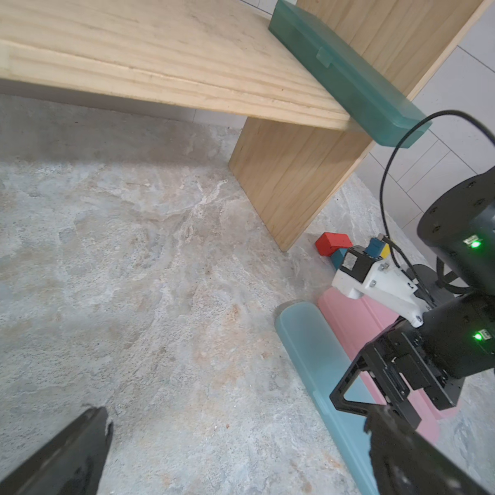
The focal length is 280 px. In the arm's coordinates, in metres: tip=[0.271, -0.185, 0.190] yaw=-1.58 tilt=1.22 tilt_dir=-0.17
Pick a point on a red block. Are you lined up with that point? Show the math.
Red block: at (331, 241)
Going straight down, the gripper lands at: (148, 475)
Offset right in the image ≈ 0.237 m
Offset up in the image ≈ 0.310 m
Image right, in the arm's axes = (cos(yaw), sin(yaw)) = (cos(-1.58), sin(-1.58)) = (-0.009, -1.000)
Image up, in the arm's axes = (-sin(yaw), cos(yaw)) = (1.000, -0.009)
Move = offset right × image right + offset up × image up = 0.237 × (-0.009, -1.000) + 0.310 × (1.000, -0.009) = (0.308, -0.240) m
New position = tip + move = (0.271, -0.185) + (0.308, -0.240) = (0.579, -0.425) m
Distance to move = √(0.308² + (-0.240)²) = 0.390 m
Lined up (within 0.02 m)? 0.390 ≥ 0.02, so no
